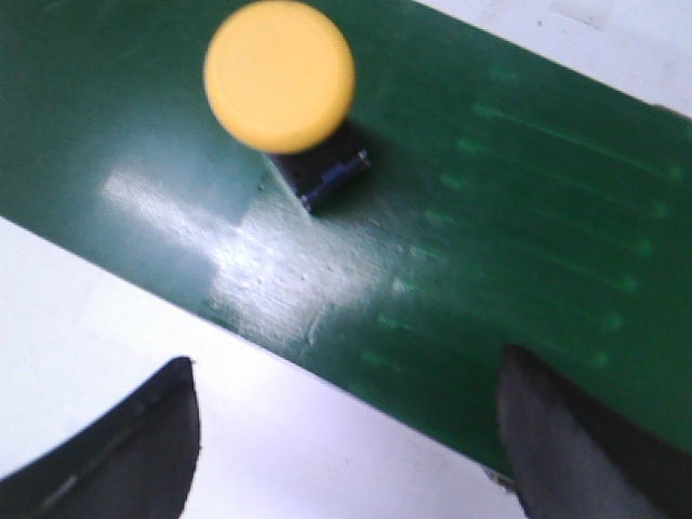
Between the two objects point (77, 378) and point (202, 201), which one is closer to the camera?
point (202, 201)

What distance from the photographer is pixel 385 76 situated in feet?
0.694

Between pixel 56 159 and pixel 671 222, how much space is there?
0.238 meters

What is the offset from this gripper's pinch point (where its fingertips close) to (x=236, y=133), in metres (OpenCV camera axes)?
(-0.027, -0.058, 0.006)

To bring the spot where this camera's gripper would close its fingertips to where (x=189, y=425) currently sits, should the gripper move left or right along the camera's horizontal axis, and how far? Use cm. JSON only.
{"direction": "left", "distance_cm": 3.3}

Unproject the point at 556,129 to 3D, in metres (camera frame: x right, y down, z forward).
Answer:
(0.082, -0.045, 0.206)

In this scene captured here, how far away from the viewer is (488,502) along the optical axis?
0.259 meters

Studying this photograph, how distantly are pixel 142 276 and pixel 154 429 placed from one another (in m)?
0.126

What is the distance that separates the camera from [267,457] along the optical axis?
0.869 ft

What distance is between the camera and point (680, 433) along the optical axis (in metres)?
0.193

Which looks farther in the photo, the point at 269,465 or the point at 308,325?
the point at 269,465

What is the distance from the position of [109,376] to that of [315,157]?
17.7 centimetres

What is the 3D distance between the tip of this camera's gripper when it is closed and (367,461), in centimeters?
16.4

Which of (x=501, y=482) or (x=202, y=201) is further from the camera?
(x=501, y=482)

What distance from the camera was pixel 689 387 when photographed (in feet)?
0.638

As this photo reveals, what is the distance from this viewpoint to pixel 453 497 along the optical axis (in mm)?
260

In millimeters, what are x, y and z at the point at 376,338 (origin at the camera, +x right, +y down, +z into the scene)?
(13, 35, 201)

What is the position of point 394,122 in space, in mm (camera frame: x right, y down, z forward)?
(20, -49, 210)

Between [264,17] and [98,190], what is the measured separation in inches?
4.85

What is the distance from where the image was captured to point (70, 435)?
0.885 feet

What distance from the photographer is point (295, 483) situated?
0.263 m

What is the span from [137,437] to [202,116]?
0.154 m

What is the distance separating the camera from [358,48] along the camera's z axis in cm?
21.3

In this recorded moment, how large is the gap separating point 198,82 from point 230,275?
0.258 ft

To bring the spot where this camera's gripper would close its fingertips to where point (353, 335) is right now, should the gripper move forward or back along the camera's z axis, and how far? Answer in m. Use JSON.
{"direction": "forward", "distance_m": 0.085}
